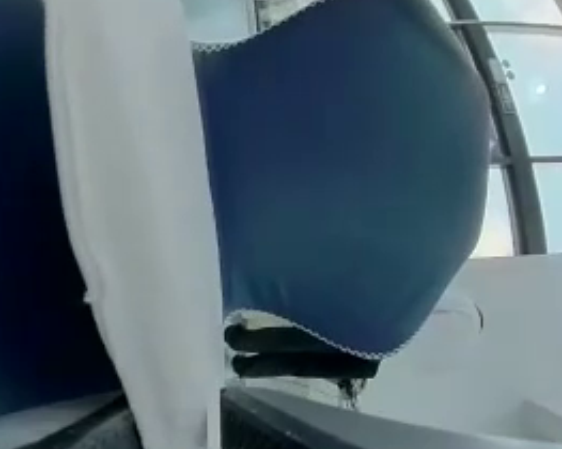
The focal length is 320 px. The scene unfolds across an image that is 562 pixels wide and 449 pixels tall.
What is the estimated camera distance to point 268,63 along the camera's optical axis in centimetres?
34.8

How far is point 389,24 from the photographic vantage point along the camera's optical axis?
0.320m

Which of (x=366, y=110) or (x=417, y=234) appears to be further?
(x=417, y=234)

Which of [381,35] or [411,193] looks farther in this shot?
[411,193]

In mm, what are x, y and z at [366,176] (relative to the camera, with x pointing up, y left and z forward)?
(56, -101, 391)

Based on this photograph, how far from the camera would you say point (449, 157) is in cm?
41.2

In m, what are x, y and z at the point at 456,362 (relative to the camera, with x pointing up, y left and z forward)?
(-1.014, -1.386, 2.386)

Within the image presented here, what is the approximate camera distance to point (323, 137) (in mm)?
373

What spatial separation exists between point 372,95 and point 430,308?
0.964 ft

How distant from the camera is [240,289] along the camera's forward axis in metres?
0.437

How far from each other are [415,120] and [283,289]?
260 millimetres

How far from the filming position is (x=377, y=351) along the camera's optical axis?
1.381 ft

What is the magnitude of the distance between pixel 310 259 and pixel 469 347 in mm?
2603

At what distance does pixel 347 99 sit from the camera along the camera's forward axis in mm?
357

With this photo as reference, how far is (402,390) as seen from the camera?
2357mm

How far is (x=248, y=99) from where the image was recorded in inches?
14.26

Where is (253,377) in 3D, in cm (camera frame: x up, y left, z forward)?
(-81.5, 11.6, 164.0)

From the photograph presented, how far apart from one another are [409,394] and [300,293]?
2.463 meters

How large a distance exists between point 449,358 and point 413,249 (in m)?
2.471

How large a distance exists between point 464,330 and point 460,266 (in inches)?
93.59
